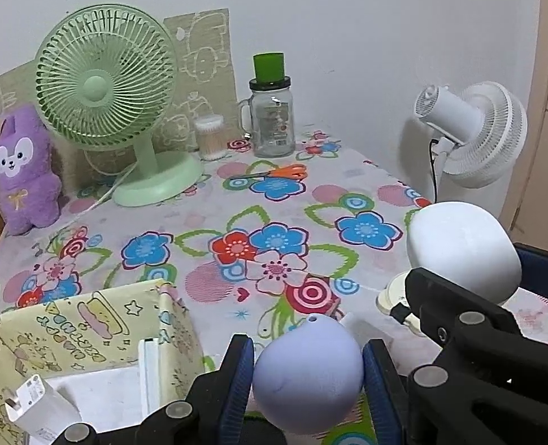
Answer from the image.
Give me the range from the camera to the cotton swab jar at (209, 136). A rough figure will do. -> 0.63 m.
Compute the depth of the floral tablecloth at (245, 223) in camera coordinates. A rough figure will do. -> Depth: 0.47 m.
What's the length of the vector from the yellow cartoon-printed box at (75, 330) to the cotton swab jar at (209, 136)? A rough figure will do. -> My estimate is 0.46 m.
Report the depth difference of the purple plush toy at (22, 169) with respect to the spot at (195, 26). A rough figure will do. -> My estimate is -0.09 m.
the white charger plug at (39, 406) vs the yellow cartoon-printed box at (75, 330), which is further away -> The yellow cartoon-printed box is the farther one.
